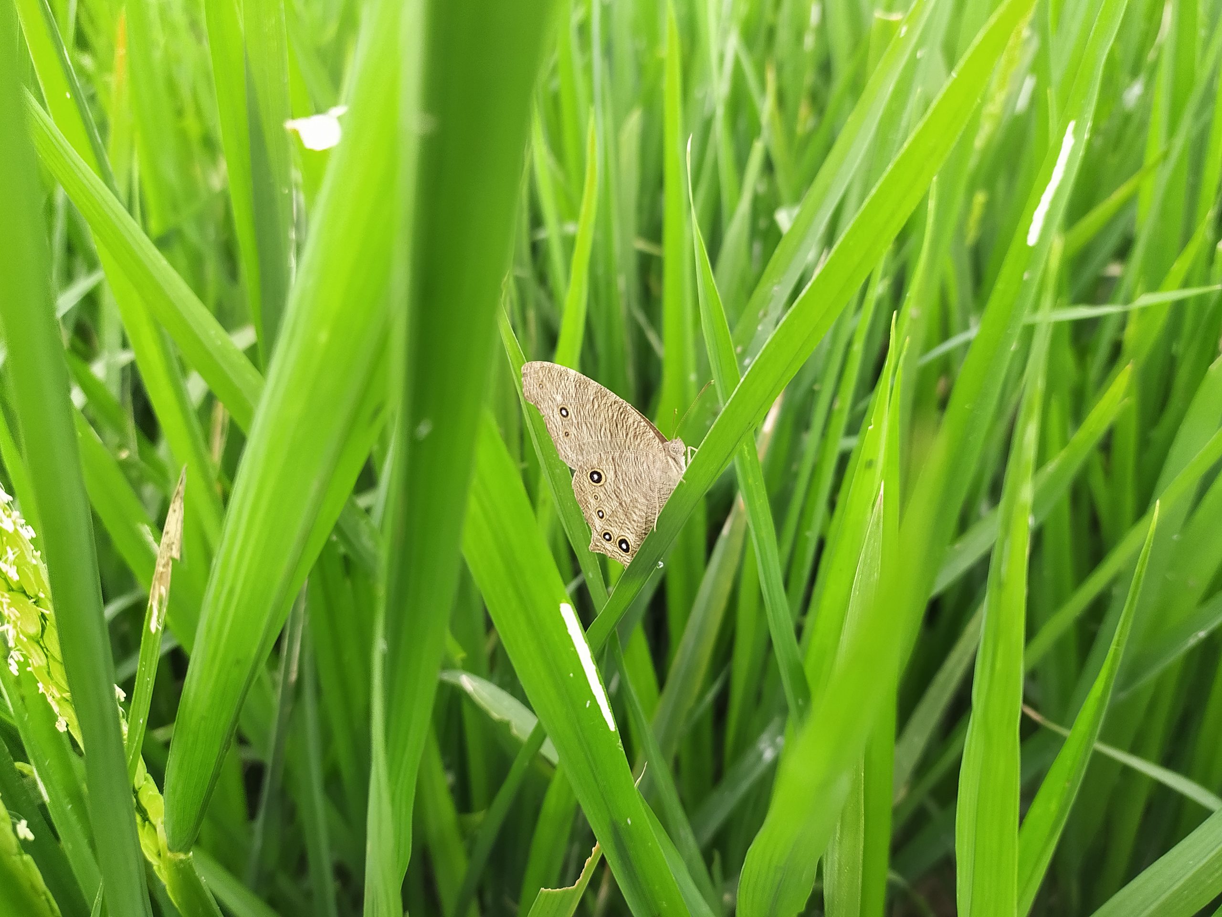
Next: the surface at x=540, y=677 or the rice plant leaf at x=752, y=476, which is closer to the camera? The surface at x=540, y=677.
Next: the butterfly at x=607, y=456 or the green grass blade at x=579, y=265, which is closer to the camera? The butterfly.
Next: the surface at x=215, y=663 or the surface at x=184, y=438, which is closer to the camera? The surface at x=215, y=663.
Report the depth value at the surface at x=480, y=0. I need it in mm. Around 70 mm.
